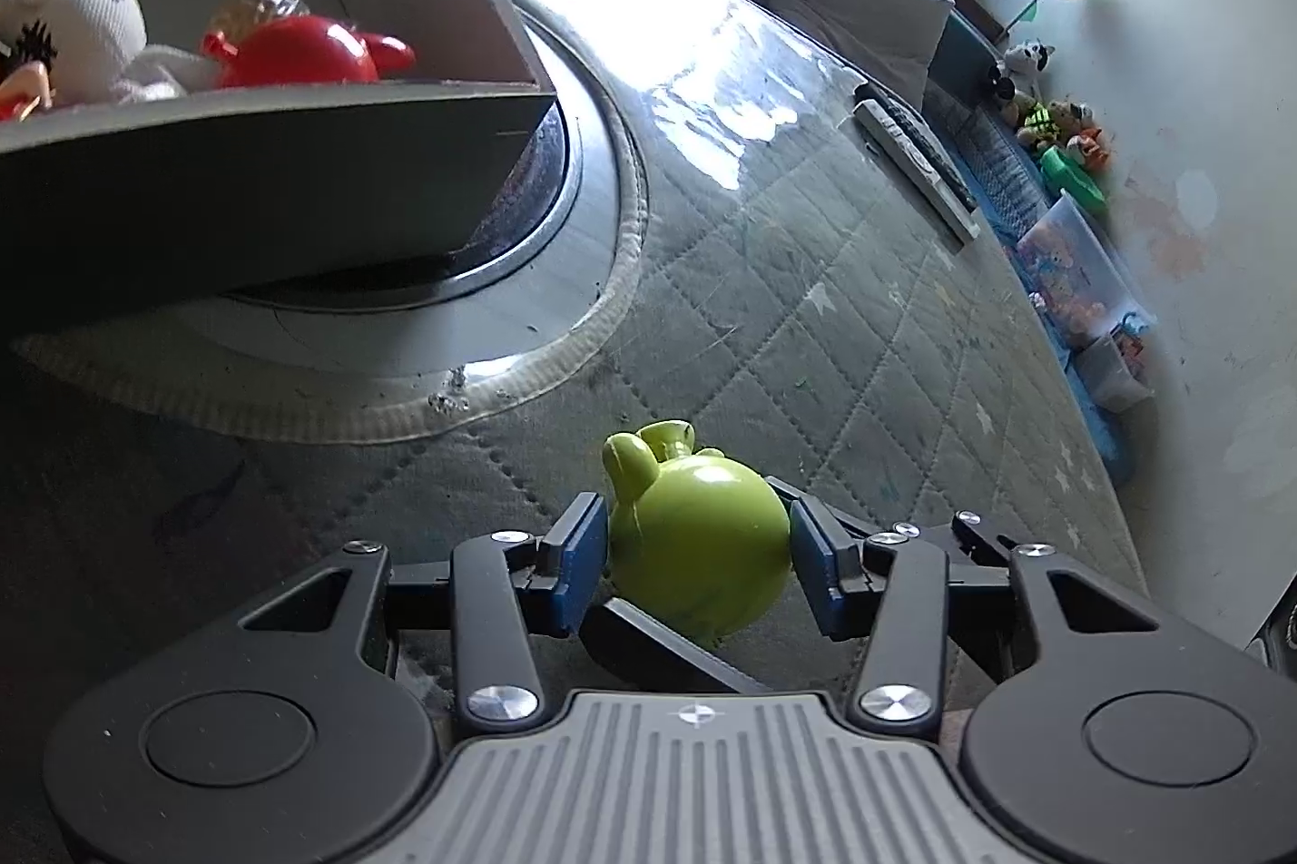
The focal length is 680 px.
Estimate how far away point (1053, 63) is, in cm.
218.2
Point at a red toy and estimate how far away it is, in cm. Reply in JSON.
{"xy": [307, 55], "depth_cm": 13.4}
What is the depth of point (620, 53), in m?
0.367
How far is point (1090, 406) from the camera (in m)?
1.620
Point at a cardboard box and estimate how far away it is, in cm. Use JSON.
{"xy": [269, 162], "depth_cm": 12.3}
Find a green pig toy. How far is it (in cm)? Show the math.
Pixel: (700, 550)
Endpoints: (632, 603), (735, 460)
Size in the image = √((735 − 632)² + (603 − 460)²) = 176 px
Physical size ≈ 4.1 cm
Depth = focal length × physical size / size in the image = 680 × 4.1 / 176 = 15.8 cm
